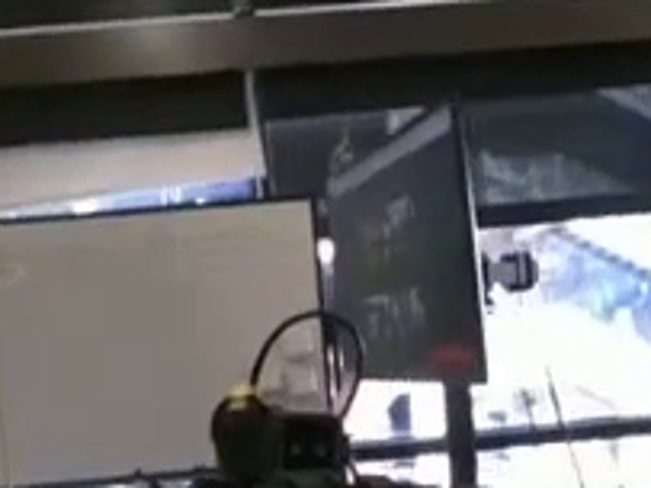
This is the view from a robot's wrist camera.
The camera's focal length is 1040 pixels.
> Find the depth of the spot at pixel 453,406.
~1.48 metres
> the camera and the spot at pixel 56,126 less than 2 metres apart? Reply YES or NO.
NO
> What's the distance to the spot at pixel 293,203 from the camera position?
~3.56 metres
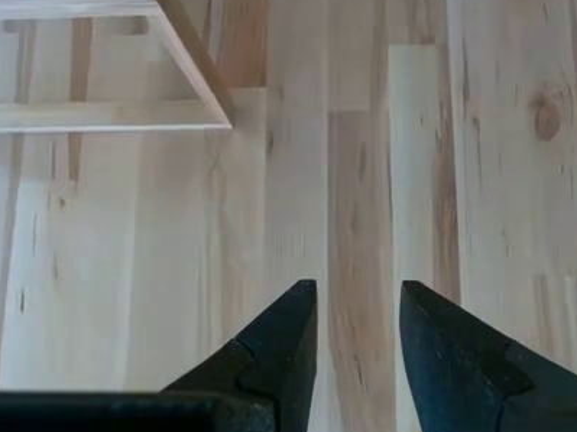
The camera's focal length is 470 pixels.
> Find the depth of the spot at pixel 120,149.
~0.35 metres
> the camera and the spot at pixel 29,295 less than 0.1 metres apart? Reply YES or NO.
NO
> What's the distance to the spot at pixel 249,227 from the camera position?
~0.33 metres
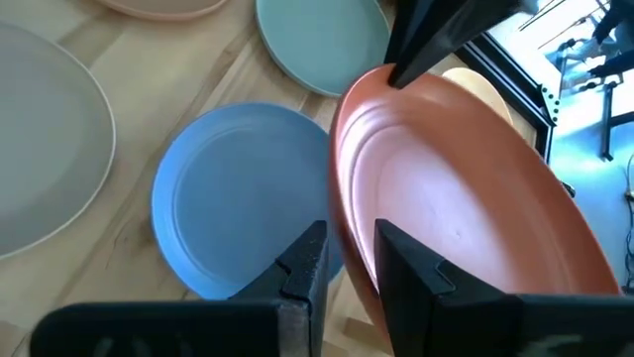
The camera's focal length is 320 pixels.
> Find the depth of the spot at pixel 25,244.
~0.23 metres
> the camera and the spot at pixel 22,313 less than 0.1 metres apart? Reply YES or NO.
NO
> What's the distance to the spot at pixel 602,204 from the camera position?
~2.42 metres
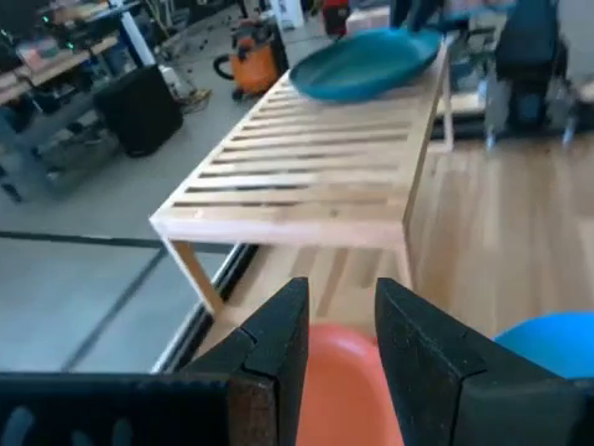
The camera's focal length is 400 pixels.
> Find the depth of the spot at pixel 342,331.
~0.40 metres
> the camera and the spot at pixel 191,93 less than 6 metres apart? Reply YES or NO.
YES
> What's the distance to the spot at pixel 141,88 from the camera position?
~3.37 metres
